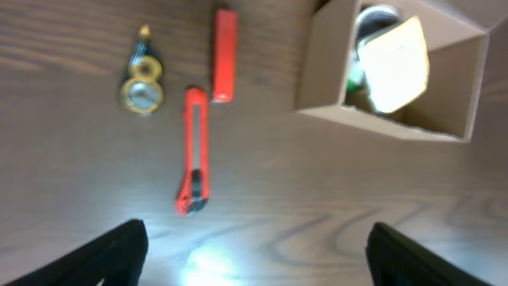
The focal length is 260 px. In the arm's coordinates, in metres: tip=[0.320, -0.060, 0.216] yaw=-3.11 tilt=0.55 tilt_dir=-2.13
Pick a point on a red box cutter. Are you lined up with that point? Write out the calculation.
Red box cutter: pixel (194, 191)
Going straight down, the gripper lands at: (194, 170)
Offset right in the picture ~ 0.000 m
Offset up in the picture ~ -0.025 m
Picture right, in the arm's axes = (cos(yaw), sin(yaw)) = (cos(-3.11), sin(-3.11)) = (-1.000, -0.032)
Picture up, in the arm's axes = (-sin(yaw), cos(yaw)) = (0.032, -1.000)
Move = offset right * picture right + offset up * picture up = 0.000 * (-1.000, -0.032) + (-0.025) * (0.032, -1.000) = (-0.001, 0.025) m
Goal = tip + move = (0.320, -0.060) + (-0.001, 0.025) = (0.319, -0.035) m
Length of the move = sqrt((-0.001)**2 + 0.025**2) = 0.025 m
Lined up (within 0.02 m)? 0.025 >= 0.02, so no
